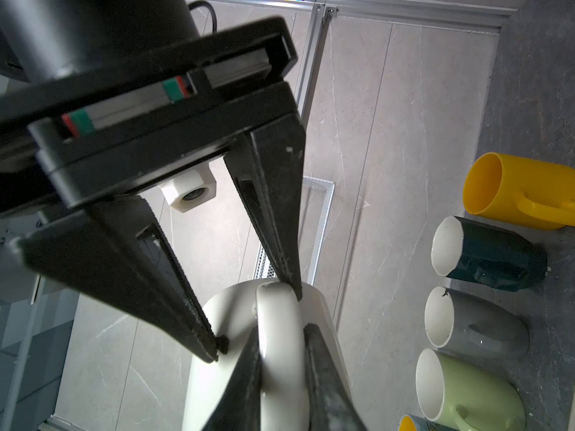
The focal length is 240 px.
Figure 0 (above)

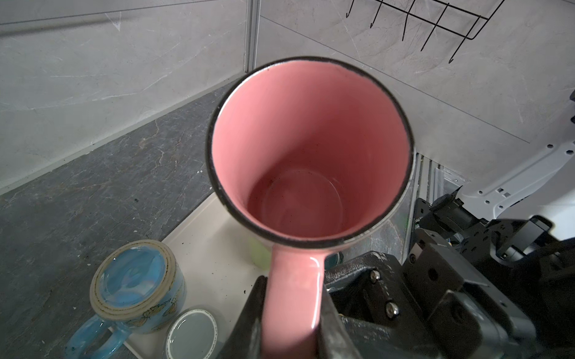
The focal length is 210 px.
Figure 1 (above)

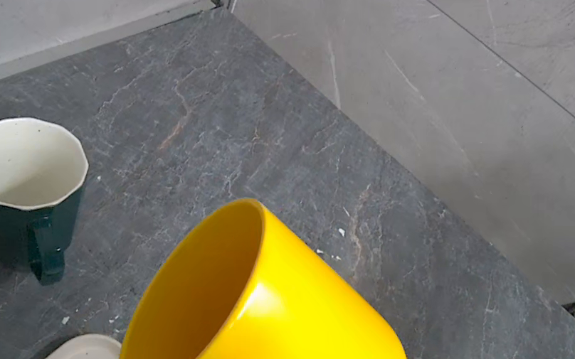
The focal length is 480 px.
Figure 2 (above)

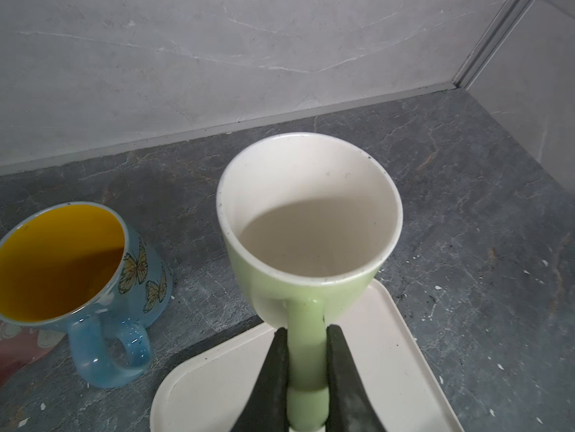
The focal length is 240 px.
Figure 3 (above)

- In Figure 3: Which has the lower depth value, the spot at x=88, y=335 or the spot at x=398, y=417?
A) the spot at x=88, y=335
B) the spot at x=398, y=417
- A
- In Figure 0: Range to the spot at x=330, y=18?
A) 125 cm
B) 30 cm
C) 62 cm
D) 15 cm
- C
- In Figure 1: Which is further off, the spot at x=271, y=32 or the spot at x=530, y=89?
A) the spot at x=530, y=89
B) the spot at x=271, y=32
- B
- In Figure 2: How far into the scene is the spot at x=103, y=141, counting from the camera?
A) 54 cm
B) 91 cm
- A
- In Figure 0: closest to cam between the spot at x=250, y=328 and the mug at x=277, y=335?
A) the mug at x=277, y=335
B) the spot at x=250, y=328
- A
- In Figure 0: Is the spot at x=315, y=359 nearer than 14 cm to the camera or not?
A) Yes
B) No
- A
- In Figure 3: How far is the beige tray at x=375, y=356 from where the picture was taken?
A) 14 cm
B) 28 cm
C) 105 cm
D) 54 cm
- B
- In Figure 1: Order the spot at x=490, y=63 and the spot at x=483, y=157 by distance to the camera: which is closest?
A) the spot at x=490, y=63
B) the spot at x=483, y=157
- A
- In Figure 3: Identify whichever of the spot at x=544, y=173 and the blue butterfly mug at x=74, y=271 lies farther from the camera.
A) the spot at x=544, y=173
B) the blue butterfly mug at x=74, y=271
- A
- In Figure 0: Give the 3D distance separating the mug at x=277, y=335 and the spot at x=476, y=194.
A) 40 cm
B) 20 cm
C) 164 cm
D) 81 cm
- A
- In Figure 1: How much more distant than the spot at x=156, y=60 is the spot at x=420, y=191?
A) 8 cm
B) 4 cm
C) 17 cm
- A
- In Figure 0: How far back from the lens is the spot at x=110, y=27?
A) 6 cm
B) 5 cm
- A
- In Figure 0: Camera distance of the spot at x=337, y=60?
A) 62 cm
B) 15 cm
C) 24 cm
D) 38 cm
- A
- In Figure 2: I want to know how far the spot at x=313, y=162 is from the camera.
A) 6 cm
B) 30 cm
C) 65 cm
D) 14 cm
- C
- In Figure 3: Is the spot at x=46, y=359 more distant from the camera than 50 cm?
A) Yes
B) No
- B
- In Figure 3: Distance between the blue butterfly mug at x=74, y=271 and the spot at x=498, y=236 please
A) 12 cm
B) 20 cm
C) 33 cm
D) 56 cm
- D
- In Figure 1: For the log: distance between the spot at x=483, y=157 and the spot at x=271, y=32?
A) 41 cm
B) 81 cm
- B
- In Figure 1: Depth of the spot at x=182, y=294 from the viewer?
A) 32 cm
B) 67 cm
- A
